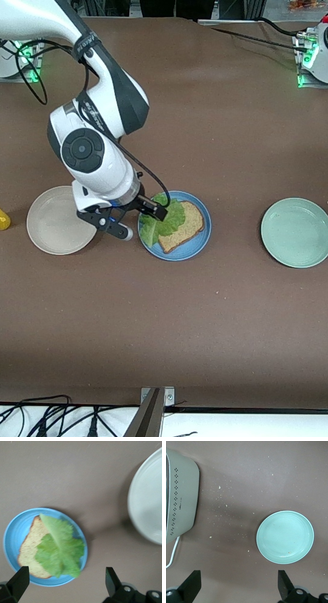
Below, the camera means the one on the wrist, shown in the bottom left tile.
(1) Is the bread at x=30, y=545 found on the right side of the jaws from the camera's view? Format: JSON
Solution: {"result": false}
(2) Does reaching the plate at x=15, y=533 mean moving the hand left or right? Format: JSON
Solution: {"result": "left"}
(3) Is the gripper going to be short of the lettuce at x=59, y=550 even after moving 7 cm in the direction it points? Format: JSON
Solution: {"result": true}
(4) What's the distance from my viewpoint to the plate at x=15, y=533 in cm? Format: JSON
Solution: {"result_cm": 32}
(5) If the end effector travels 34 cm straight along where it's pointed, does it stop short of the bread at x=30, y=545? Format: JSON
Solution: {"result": false}
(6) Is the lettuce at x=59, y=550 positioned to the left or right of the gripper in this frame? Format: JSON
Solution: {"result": "left"}
